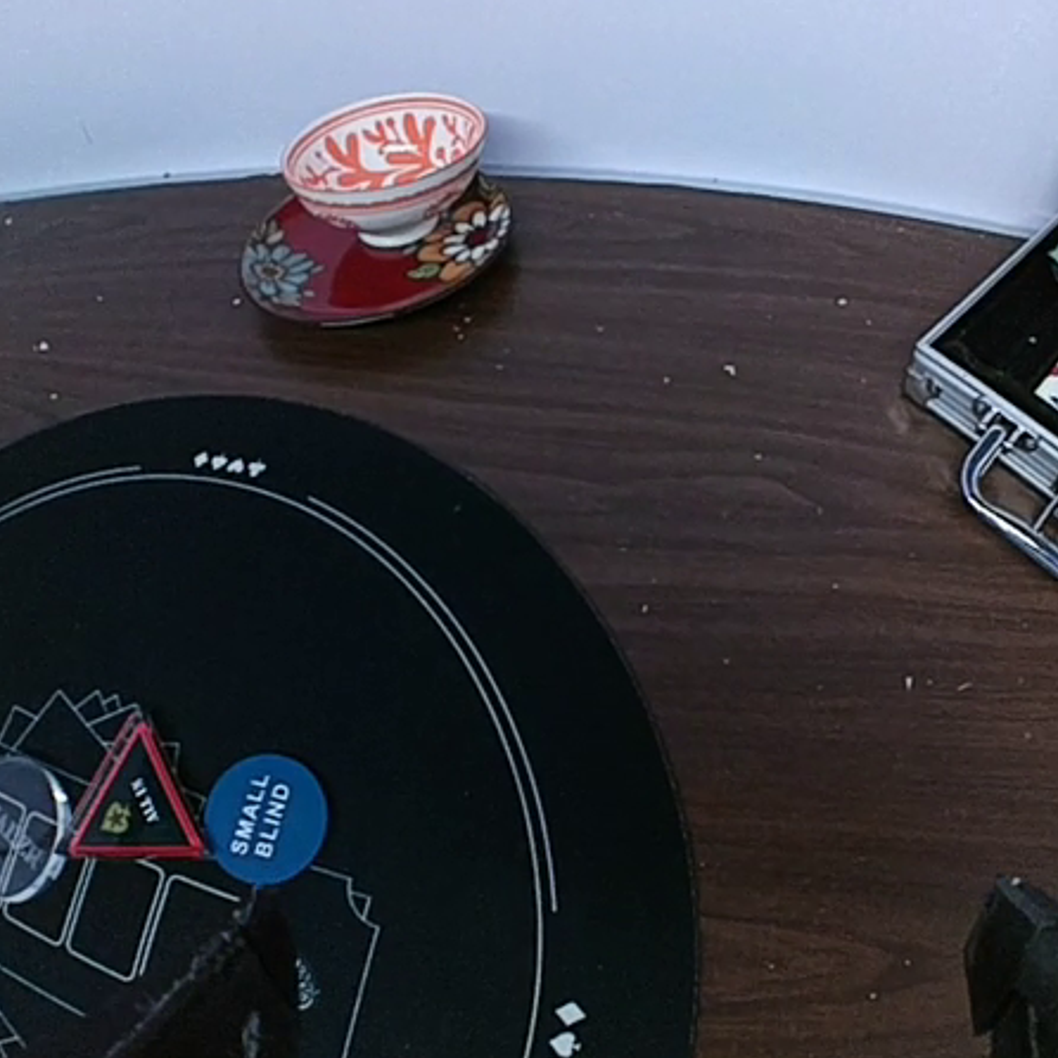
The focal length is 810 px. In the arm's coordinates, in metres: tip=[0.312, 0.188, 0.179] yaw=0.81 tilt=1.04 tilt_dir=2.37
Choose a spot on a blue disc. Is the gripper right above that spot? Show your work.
Blue disc: at (266, 810)
Spot straight below the gripper: (637, 994)
Offset right in the picture ≈ -0.131 m
Offset up in the picture ≈ 0.056 m
Picture right, in the arm's axes = (cos(yaw), sin(yaw)) = (cos(0.81), sin(0.81)) = (0.689, 0.724)
Picture up, in the arm's axes = (-sin(yaw), cos(yaw)) = (-0.724, 0.689)
Move = offset right · picture right + offset up · picture up = -0.131 · (0.689, 0.724) + 0.056 · (-0.724, 0.689) = (-0.131, -0.056) m
New position = tip + move = (0.312, 0.188) + (-0.131, -0.056) = (0.181, 0.132) m
Length of the move = √((-0.131)² + (-0.056)²) = 0.142 m
Lined up (within 0.02 m)? 0.142 ≥ 0.02, so no
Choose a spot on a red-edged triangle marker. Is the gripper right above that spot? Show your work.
Red-edged triangle marker: at (129, 819)
Spot straight below the gripper: (637, 994)
Offset right in the picture ≈ -0.188 m
Offset up in the picture ≈ 0.046 m
Picture right, in the arm's axes = (cos(yaw), sin(yaw)) = (cos(0.81), sin(0.81)) = (0.689, 0.724)
Picture up, in the arm's axes = (-sin(yaw), cos(yaw)) = (-0.724, 0.689)
Move = offset right · picture right + offset up · picture up = -0.188 · (0.689, 0.724) + 0.046 · (-0.724, 0.689) = (-0.163, -0.104) m
New position = tip + move = (0.312, 0.188) + (-0.163, -0.104) = (0.149, 0.084) m
Length of the move = √((-0.163)² + (-0.104)²) = 0.193 m
Lined up (within 0.02 m)? 0.193 ≥ 0.02, so no
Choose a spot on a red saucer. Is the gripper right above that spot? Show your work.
Red saucer: at (309, 269)
Spot straight below the gripper: (637, 994)
Offset right in the picture ≈ -0.180 m
Offset up in the picture ≈ 0.351 m
Picture right, in the arm's axes = (cos(yaw), sin(yaw)) = (cos(0.81), sin(0.81)) = (0.689, 0.724)
Picture up, in the arm's axes = (-sin(yaw), cos(yaw)) = (-0.724, 0.689)
Move = offset right · picture right + offset up · picture up = -0.180 · (0.689, 0.724) + 0.351 · (-0.724, 0.689) = (-0.378, 0.112) m
New position = tip + move = (0.312, 0.188) + (-0.378, 0.112) = (-0.066, 0.300) m
Length of the move = √((-0.378)² + 0.112²) = 0.394 m
Lined up (within 0.02 m)? 0.394 ≥ 0.02, so no
